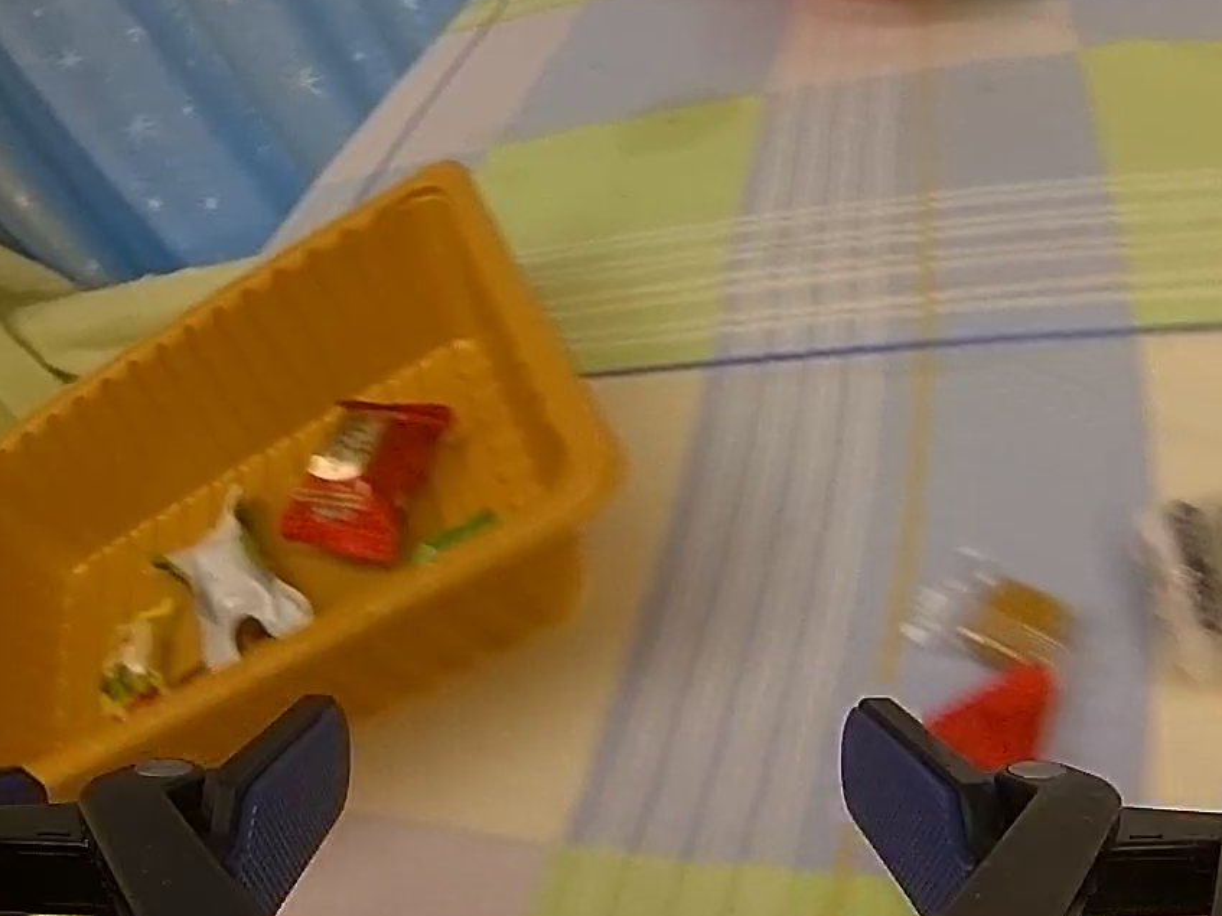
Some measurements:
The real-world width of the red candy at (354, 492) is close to 4 centimeters.
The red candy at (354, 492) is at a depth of 36 centimeters.
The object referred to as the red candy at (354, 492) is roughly 6 centimeters long.
